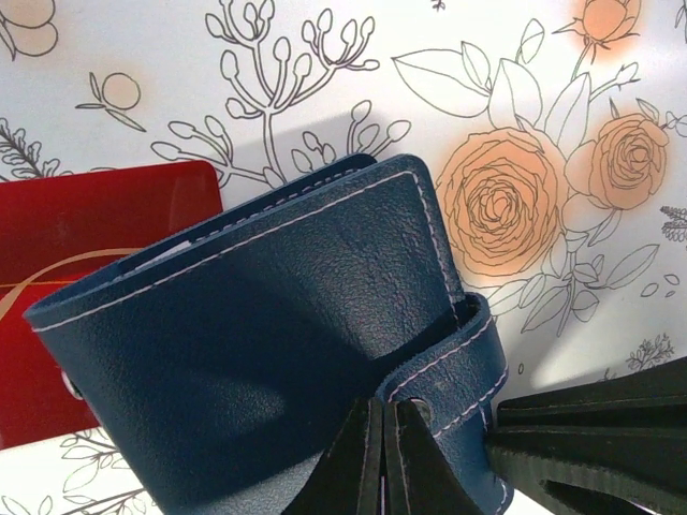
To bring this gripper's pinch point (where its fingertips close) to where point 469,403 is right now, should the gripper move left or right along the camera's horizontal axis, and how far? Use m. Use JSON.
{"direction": "right", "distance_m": 0.021}

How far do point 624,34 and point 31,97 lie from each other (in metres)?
0.135

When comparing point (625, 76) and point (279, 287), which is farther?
point (625, 76)

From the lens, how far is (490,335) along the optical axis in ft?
0.344

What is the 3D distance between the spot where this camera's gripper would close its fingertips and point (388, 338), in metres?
0.017

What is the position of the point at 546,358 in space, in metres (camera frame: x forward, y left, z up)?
(0.130, -0.059, -0.029)

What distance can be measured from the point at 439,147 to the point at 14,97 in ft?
0.282

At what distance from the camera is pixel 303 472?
10.1 cm

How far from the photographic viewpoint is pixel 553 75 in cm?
11.2

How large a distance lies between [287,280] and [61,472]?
69 millimetres

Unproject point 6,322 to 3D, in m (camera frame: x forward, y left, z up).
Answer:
(0.097, 0.067, -0.013)

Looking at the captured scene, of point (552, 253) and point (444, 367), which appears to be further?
point (552, 253)

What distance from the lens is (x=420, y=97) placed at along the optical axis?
106 mm

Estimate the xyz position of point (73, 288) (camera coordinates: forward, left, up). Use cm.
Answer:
(9.3, 5.2, -0.6)

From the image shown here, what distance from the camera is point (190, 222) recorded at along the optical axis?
10.0 centimetres

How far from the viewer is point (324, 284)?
0.303 ft

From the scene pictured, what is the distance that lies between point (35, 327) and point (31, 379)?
0.026 m

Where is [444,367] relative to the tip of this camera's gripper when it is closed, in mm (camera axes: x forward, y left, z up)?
(6, -14, 10)

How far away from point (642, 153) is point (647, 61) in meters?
0.024

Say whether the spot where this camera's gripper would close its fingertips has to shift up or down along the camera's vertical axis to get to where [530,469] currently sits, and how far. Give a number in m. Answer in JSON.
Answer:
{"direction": "down", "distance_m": 0.017}

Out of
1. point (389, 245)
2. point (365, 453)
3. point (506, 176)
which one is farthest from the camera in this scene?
point (506, 176)

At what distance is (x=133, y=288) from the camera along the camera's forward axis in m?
0.082

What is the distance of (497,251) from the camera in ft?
0.390

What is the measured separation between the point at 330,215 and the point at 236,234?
18 millimetres

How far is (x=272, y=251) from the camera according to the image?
88mm

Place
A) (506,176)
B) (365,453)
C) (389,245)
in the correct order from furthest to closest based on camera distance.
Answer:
(506,176)
(389,245)
(365,453)

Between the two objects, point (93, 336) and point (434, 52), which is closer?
point (93, 336)
